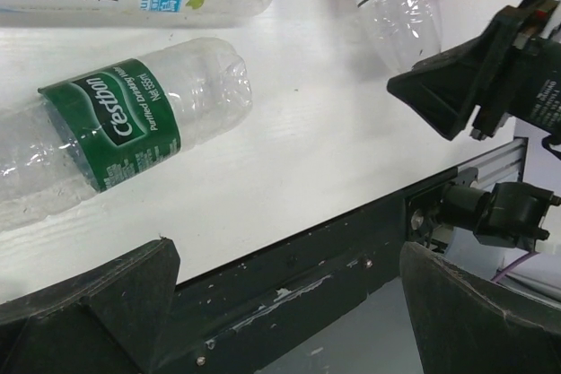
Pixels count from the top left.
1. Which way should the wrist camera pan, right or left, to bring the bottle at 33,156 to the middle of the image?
left
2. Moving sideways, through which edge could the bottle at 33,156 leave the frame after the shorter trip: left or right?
left
